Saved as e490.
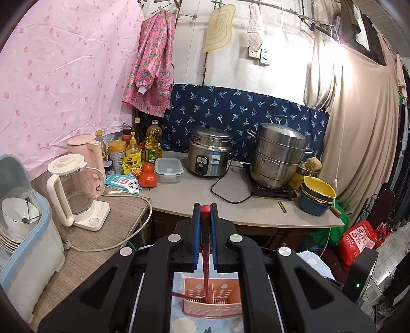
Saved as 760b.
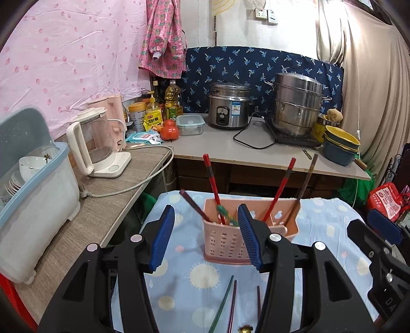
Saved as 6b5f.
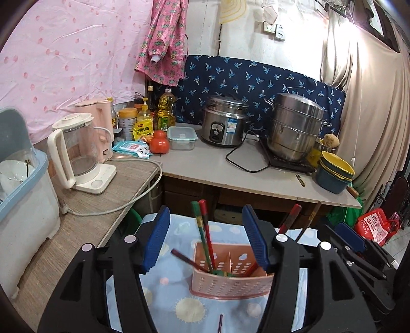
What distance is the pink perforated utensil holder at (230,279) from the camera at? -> around 7.4 in
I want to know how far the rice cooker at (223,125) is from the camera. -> around 30.2 in
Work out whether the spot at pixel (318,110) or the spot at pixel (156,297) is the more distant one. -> the spot at pixel (318,110)
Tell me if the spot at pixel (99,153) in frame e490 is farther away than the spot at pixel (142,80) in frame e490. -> nope
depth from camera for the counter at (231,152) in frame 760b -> around 26.3 in
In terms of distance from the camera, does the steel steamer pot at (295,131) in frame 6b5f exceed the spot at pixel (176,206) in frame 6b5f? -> nope
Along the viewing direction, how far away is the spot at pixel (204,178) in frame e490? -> around 35.6 in
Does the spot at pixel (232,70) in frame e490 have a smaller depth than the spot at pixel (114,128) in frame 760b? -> nope
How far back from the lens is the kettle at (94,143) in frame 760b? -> around 19.6 in
